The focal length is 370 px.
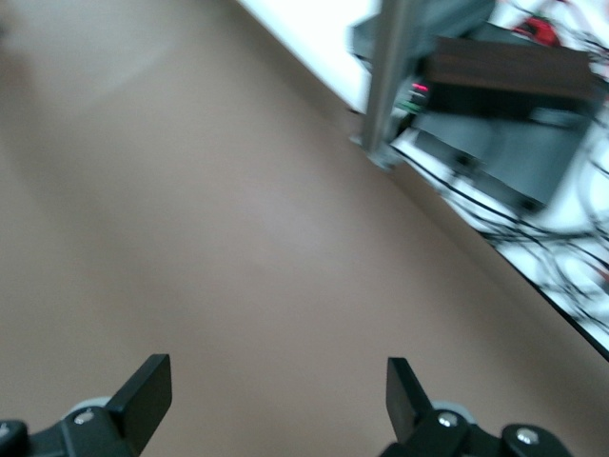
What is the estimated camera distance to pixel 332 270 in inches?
22.99

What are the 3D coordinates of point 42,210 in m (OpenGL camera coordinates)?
(-0.470, 0.034, -0.647)

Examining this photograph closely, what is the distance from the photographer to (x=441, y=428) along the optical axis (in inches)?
3.92

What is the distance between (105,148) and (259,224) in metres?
0.33

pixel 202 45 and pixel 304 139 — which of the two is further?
pixel 202 45

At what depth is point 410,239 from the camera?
0.59 meters

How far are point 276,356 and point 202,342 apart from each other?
0.388ft

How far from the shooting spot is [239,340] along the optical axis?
56.5 centimetres

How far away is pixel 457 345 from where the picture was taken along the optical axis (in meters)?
0.54

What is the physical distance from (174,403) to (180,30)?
68.7 centimetres

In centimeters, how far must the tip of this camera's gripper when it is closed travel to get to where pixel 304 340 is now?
40.9

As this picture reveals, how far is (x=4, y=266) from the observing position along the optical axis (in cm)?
62.4

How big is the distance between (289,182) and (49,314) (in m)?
0.45

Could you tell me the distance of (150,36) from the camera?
73.5cm

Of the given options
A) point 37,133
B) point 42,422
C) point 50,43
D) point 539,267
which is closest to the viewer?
point 539,267

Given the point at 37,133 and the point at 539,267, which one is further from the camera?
the point at 37,133

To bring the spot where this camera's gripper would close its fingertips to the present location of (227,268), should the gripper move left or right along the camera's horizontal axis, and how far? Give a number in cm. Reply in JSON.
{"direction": "left", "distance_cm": 11.7}

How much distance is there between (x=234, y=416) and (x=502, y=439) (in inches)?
20.24

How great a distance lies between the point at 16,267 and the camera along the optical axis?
622 mm

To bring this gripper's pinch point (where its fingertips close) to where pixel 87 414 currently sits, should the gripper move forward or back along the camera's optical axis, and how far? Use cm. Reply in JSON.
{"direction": "back", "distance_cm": 5.9}

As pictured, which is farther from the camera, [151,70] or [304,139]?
[151,70]

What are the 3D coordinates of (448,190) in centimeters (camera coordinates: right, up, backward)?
(21.9, 6.0, -56.8)

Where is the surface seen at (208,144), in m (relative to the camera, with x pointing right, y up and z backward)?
(-0.176, 0.154, -0.661)

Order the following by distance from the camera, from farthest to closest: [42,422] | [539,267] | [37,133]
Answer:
[37,133], [42,422], [539,267]

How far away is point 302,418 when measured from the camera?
52.8cm

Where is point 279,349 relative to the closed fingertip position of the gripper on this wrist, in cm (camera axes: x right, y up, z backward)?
(-3.1, -12.2, -39.3)

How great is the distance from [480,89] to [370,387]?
1.486 feet
